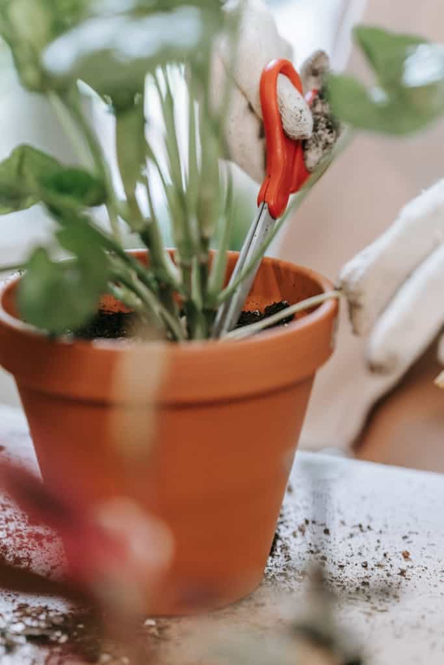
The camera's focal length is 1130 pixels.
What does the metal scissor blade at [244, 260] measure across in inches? 0.4 in
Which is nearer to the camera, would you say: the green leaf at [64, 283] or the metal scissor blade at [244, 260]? The green leaf
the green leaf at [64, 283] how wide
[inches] 1.6 in
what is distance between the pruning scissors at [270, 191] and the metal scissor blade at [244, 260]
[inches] 1.4 in
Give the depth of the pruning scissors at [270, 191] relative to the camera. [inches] 21.0 in
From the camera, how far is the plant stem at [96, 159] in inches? 18.3 in
